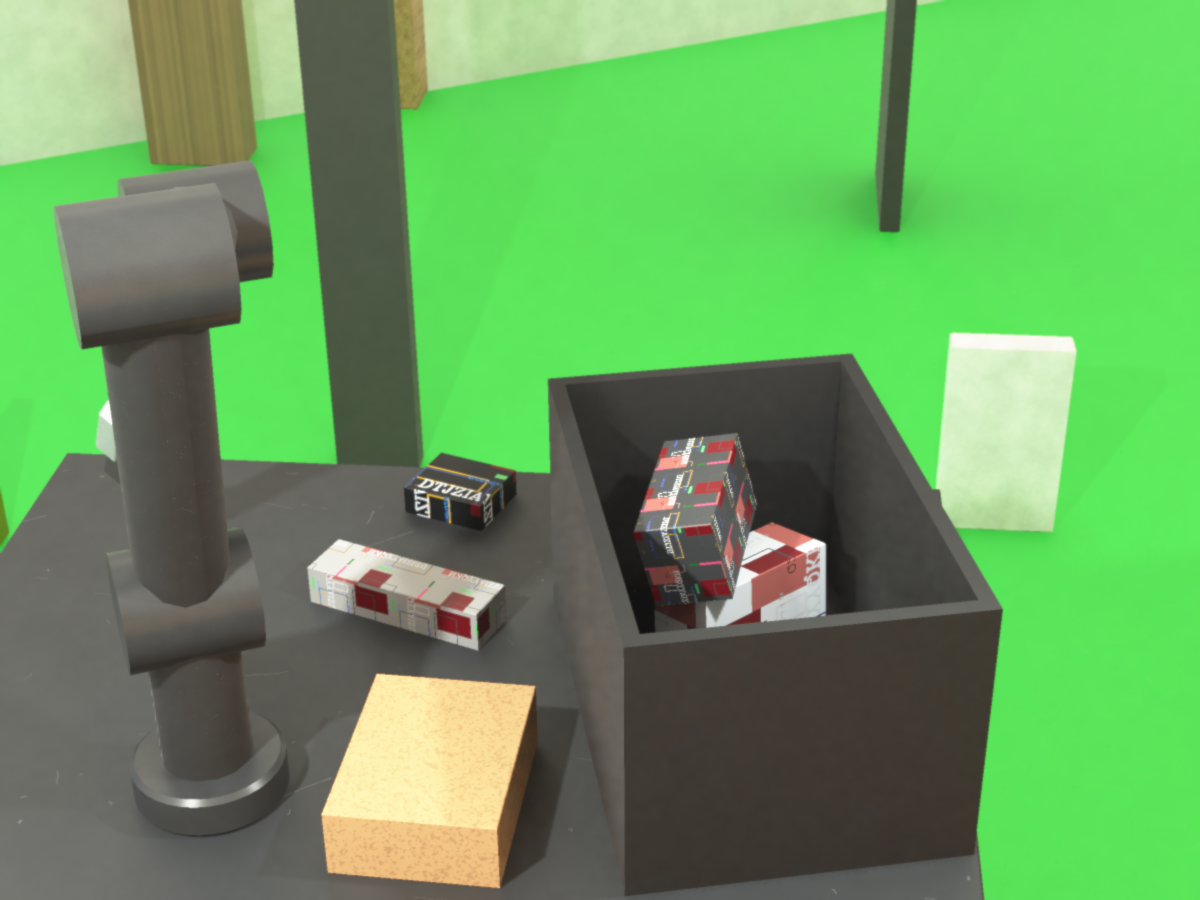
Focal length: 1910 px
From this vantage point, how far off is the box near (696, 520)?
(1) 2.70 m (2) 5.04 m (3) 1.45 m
3
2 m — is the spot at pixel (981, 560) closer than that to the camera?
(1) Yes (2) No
2
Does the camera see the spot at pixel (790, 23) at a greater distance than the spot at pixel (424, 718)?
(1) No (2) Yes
2
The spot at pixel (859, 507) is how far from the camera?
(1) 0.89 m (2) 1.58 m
2
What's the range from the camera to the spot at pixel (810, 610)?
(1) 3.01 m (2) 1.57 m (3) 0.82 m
2
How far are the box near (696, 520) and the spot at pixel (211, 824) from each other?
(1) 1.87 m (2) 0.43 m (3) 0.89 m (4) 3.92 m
2
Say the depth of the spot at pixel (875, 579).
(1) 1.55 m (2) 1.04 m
1
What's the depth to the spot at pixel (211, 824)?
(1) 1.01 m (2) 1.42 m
2
